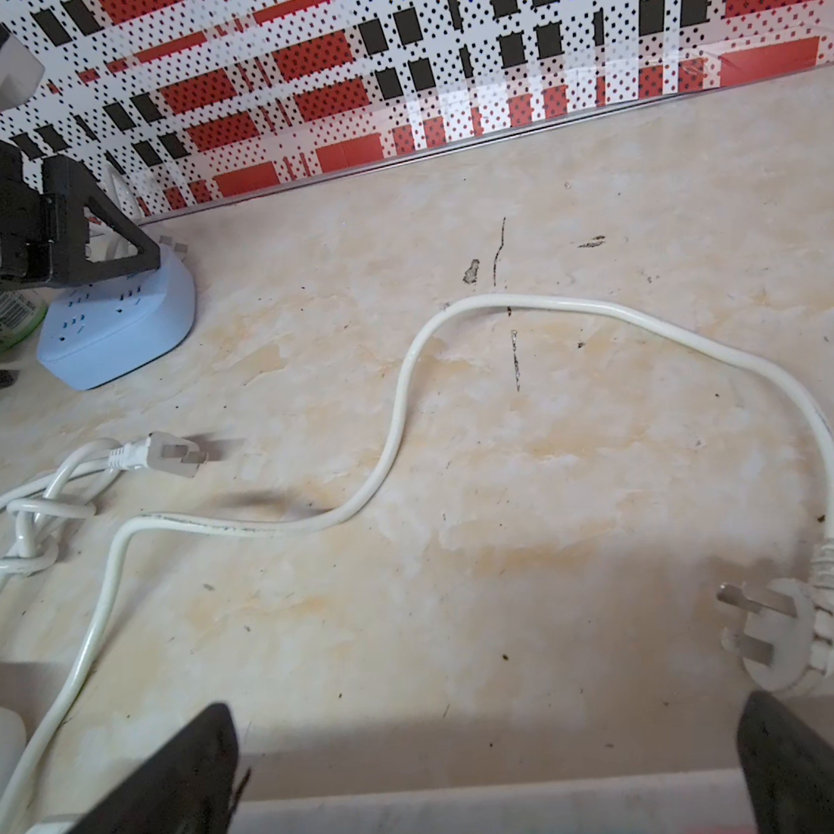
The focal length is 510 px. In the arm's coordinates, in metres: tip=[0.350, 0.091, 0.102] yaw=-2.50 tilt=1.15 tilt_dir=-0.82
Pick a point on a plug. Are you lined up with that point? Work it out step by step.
Plug: pixel (162, 452)
Spot straight below the gripper: (529, 779)
Gap right in the picture: about -0.183 m
Gap up in the picture: about 0.144 m
Picture right, in the arm's axes = (cos(yaw), sin(yaw)) = (cos(-2.50), sin(-2.50)) = (-0.801, -0.598)
Picture up, in the arm's axes = (-sin(yaw), cos(yaw)) = (0.598, -0.801)
Move = gap right * picture right + gap up * picture up = -0.183 * (-0.801, -0.598) + 0.144 * (0.598, -0.801) = (0.233, -0.006) m
Target = tip + move = (0.350, 0.091) + (0.233, -0.006) = (0.583, 0.085) m
Distance to move = sqrt(0.233^2 + (-0.006)^2) = 0.233 m
Lined up (within 0.02 m)? 0.233 >= 0.02, so no
